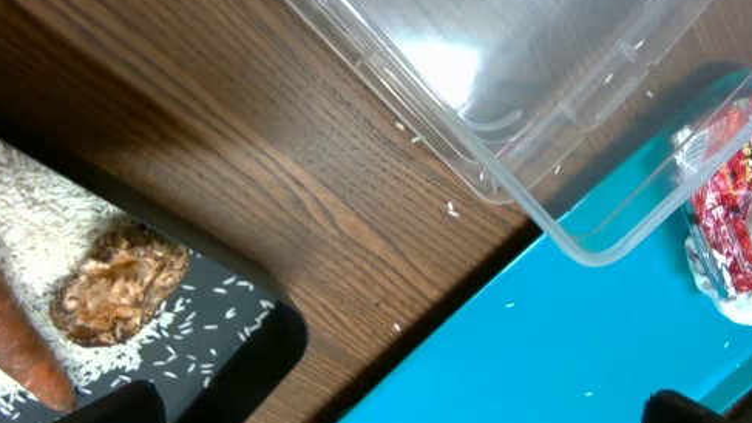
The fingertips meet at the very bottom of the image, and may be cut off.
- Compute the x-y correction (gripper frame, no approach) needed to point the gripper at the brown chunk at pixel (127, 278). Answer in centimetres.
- 12.0 cm to the left, then 4.2 cm down
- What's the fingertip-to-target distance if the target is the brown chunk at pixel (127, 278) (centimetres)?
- 17.2 cm
